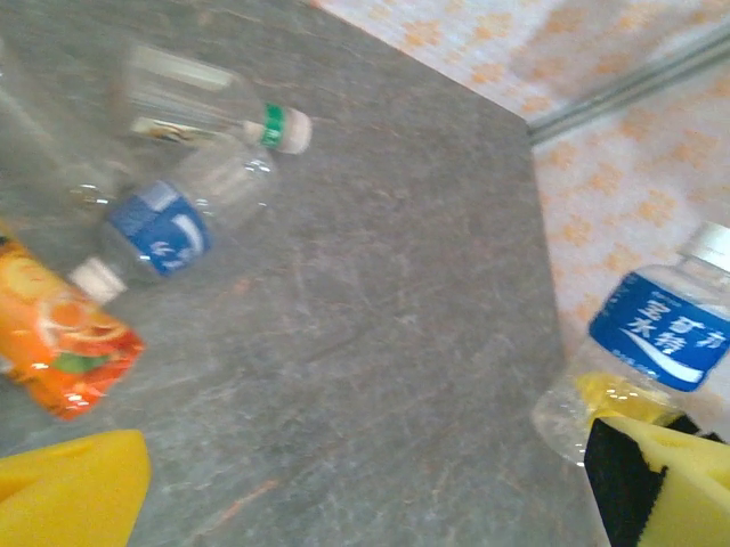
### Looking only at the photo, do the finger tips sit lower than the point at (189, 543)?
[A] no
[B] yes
A

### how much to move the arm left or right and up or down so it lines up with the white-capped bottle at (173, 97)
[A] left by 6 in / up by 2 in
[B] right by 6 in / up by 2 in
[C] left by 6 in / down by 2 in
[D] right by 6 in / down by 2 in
A

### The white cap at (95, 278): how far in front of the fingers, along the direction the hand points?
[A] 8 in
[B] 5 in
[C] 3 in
A

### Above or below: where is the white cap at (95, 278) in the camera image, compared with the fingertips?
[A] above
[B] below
A

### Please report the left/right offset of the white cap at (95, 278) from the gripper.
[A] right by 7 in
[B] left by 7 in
B

